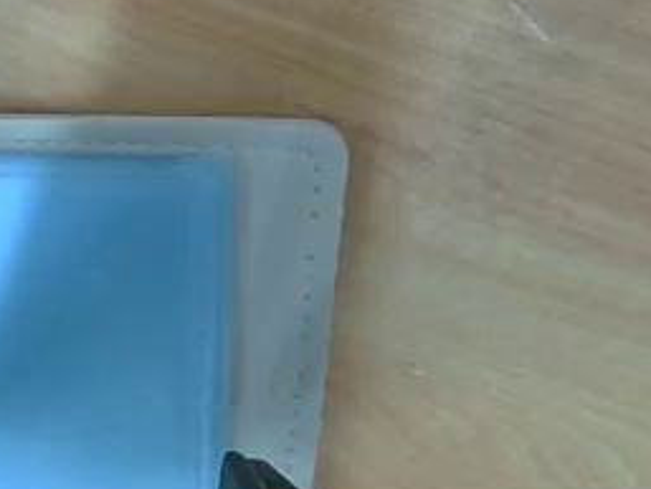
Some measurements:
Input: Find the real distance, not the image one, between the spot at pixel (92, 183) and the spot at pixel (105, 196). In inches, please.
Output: 0.1 in
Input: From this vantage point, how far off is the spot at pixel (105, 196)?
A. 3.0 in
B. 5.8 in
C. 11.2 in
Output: B. 5.8 in
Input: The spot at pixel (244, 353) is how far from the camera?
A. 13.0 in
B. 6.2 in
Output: B. 6.2 in
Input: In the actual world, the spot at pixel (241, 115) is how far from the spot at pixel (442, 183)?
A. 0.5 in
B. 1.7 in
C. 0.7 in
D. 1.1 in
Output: D. 1.1 in
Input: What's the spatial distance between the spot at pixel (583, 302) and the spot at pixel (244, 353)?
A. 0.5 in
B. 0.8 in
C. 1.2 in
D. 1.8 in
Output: D. 1.8 in
